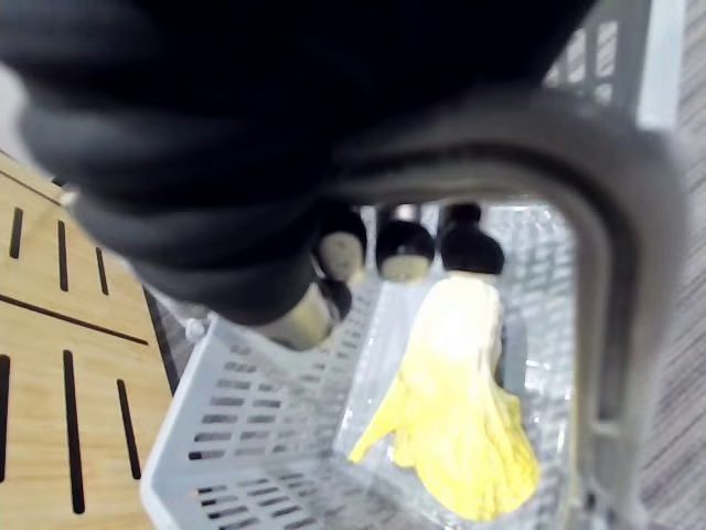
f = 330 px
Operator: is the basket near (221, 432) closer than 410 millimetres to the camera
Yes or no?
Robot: yes
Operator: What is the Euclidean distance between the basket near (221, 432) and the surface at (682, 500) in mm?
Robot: about 413 millimetres
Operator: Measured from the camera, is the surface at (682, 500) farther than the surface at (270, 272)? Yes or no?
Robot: yes
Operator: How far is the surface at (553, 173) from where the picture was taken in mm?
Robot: about 54 millimetres
